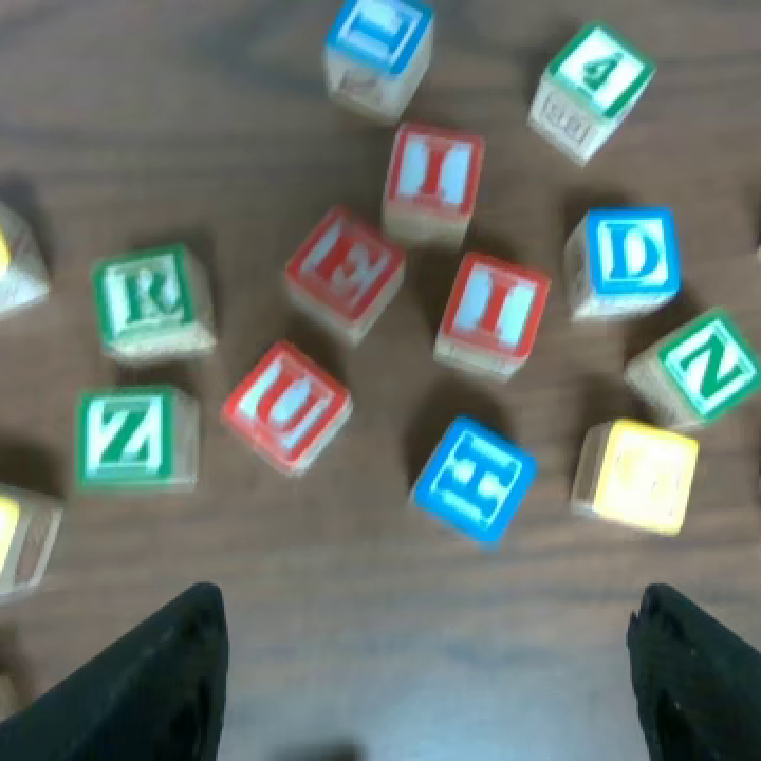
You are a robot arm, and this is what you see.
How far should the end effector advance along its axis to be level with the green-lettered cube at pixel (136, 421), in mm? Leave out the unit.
114
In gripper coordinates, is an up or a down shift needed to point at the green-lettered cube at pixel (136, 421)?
down
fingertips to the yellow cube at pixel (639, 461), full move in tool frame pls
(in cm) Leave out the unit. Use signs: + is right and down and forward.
(6.9, 4.8, 11.6)
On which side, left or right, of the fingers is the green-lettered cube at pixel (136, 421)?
left
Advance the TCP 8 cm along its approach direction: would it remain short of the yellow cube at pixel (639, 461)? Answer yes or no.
Yes.
